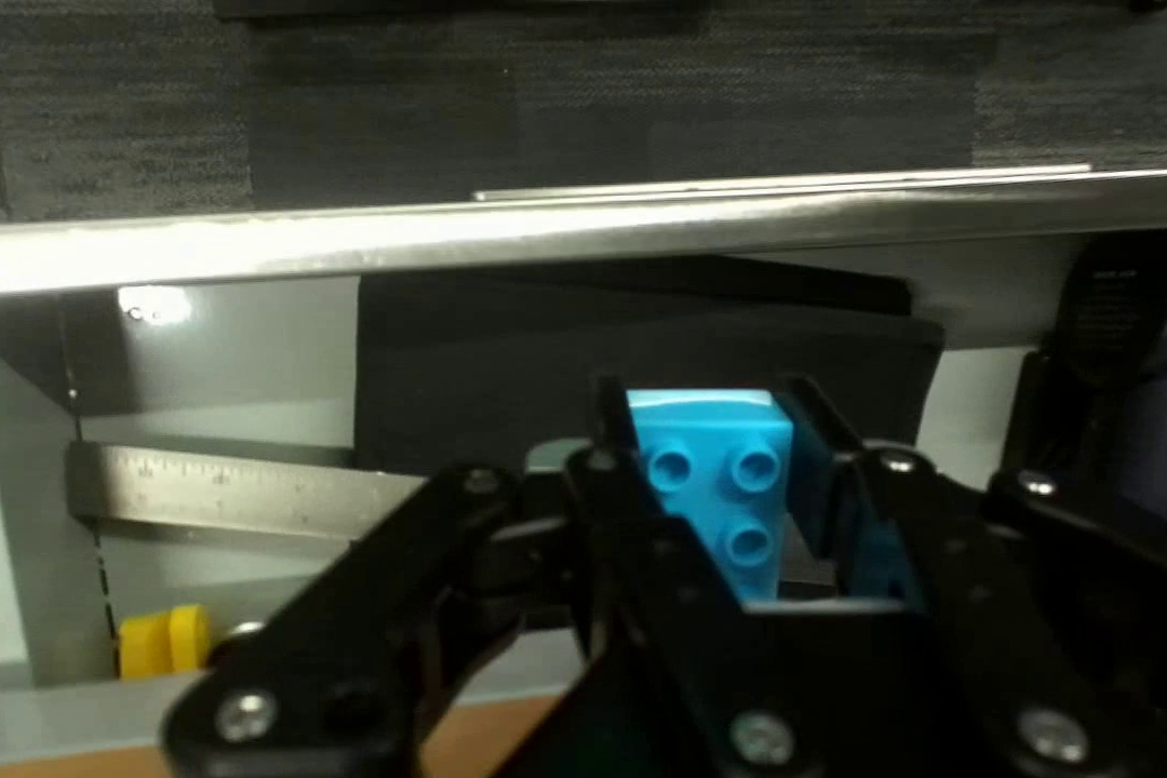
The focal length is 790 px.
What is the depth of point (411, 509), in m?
0.112
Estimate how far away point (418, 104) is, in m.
1.068
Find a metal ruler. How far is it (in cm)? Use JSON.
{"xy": [236, 487], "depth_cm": 29.9}
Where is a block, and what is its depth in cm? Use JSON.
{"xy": [718, 465], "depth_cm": 15.2}
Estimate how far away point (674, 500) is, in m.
0.153
